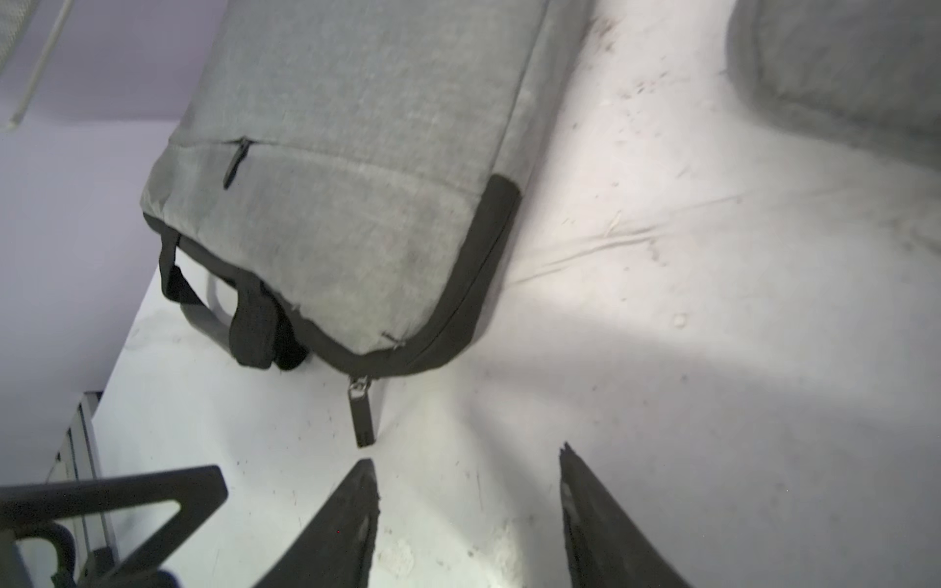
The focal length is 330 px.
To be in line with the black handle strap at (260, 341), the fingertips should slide eleven centimetres to the left.
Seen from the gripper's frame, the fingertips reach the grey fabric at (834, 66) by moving eight centimetres to the right, ten centimetres up and two centimetres forward.
